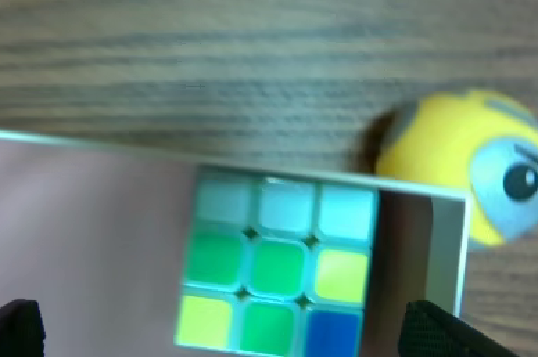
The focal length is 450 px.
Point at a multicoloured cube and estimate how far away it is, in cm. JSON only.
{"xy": [275, 281], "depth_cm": 13.6}
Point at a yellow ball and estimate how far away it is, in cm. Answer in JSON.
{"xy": [465, 143], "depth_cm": 14.1}
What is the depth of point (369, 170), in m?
0.194
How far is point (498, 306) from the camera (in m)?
0.195
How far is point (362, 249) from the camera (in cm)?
13.6
